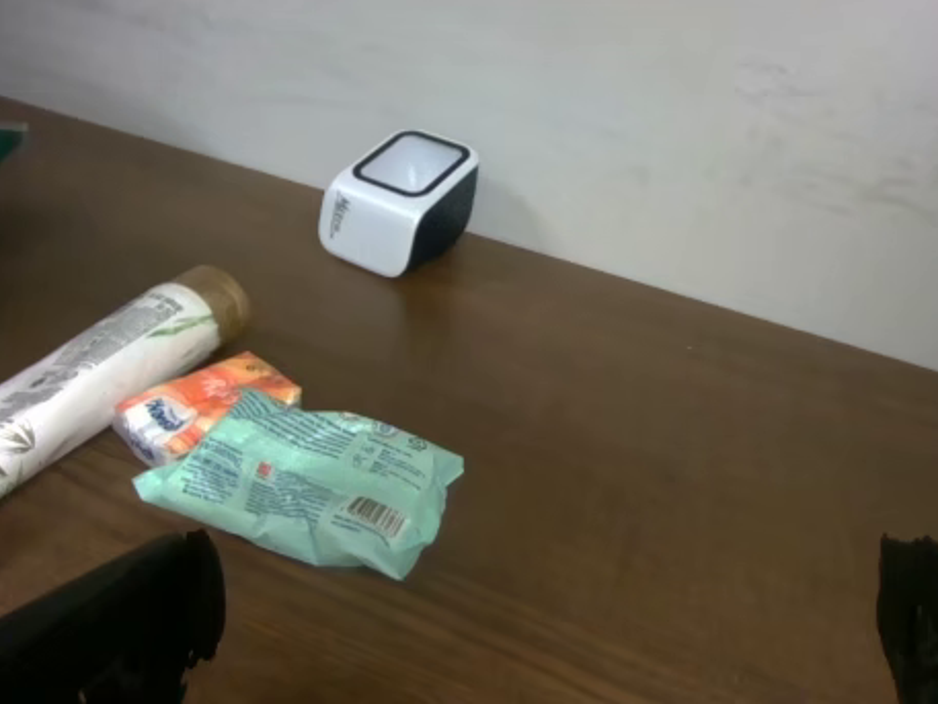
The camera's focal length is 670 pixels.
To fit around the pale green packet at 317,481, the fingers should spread 2.5 in.
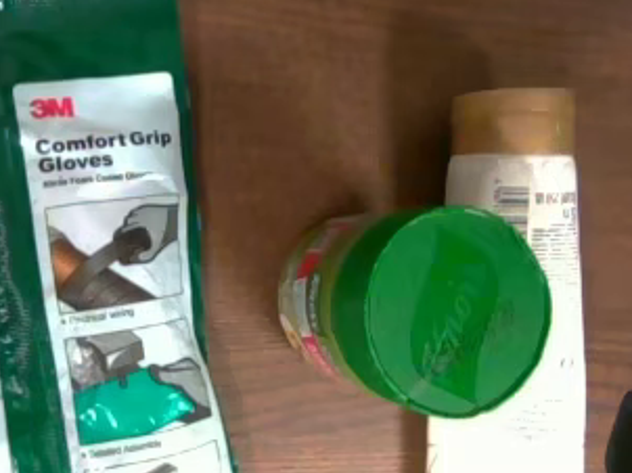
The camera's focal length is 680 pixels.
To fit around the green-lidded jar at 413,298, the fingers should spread 2.3 in.
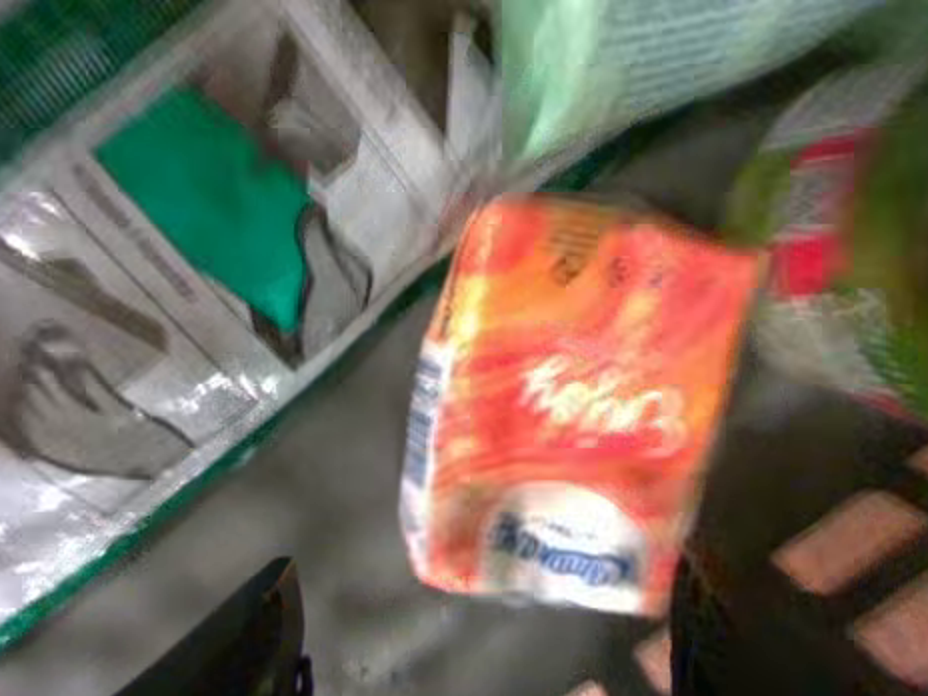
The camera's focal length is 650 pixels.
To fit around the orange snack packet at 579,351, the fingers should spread 2.2 in.
